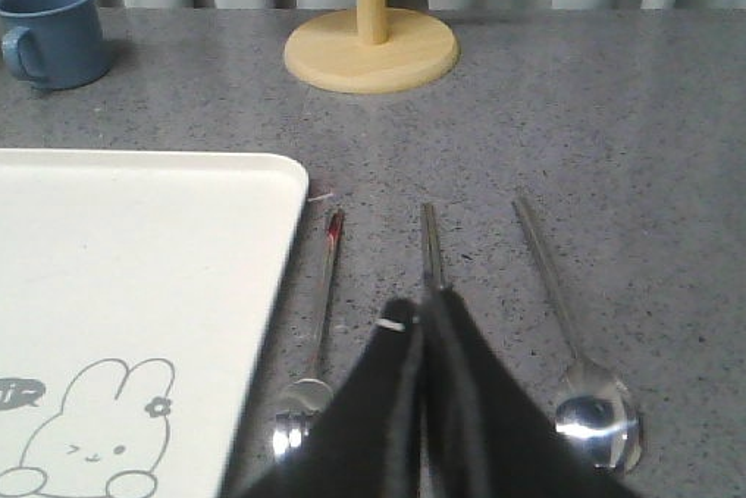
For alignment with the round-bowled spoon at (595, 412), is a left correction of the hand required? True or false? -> false
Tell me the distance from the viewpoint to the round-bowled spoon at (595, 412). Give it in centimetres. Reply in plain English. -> About 32.1 centimeters from the camera.
